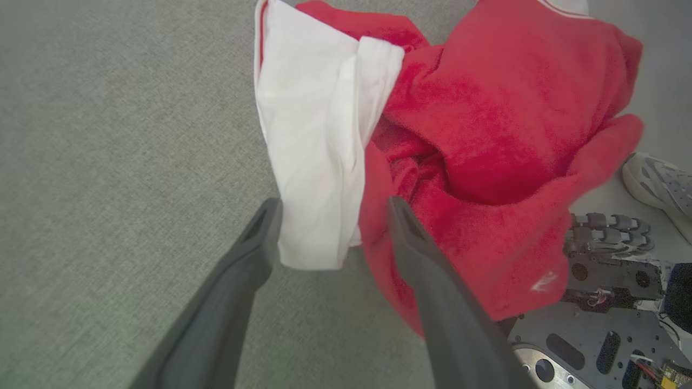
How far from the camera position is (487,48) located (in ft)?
0.416

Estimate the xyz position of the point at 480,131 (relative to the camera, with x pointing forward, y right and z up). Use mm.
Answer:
(121, 63, 25)

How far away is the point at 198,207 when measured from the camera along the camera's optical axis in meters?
0.149

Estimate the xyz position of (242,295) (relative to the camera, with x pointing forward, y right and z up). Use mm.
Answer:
(69, -27, -29)

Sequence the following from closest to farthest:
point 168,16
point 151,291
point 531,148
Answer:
point 531,148 < point 151,291 < point 168,16

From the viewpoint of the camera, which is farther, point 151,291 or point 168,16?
point 168,16

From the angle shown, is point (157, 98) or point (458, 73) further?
point (157, 98)

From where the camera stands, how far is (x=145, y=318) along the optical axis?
0.131 m

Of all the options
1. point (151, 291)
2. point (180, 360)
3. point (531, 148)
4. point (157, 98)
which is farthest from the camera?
point (157, 98)

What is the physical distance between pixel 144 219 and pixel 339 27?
0.164m

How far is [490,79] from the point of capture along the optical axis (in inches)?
4.69

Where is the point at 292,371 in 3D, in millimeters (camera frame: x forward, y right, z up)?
(135, -27, -97)

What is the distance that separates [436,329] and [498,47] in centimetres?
13.3

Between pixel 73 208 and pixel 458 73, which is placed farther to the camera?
pixel 73 208

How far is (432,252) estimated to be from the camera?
0.077 m

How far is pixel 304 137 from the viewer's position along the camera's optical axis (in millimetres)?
129

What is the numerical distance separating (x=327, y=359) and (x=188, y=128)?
157mm

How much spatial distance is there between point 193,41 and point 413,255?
0.208m

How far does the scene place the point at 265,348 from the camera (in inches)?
5.32

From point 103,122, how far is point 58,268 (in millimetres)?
89

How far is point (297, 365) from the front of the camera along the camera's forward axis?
13.6 centimetres

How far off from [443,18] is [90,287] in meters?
0.299

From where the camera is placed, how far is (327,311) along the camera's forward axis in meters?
0.144
